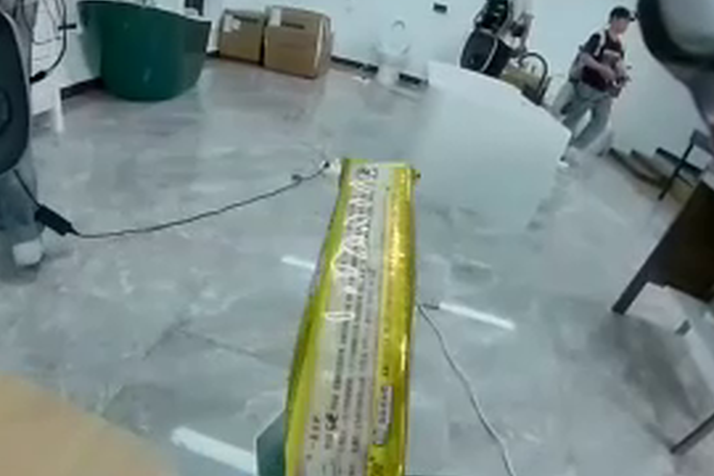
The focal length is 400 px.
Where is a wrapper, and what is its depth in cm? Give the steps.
Pixel: (355, 411)
Opposite edges: (285, 433), (407, 435)
Apparent span = sqrt((407 - 285)**2 + (435 - 433)**2) = 122 px
True span ~ 3.5 cm
Depth = focal length * true span / apparent span = 400 * 3.5 / 122 = 11.5 cm
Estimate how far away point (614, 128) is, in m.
4.736
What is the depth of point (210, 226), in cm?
148.8
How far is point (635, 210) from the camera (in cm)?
306.9
